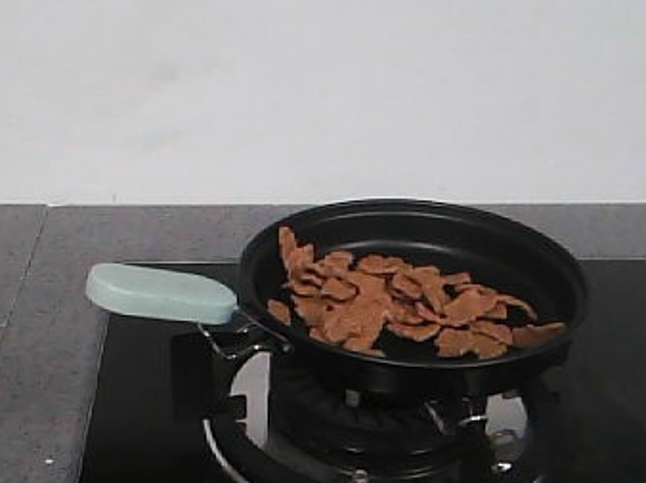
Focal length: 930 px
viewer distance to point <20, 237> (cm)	65.7
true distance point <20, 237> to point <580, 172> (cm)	42.7
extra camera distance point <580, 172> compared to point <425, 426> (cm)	31.1
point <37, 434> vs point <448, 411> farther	point <37, 434>
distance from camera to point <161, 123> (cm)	68.7
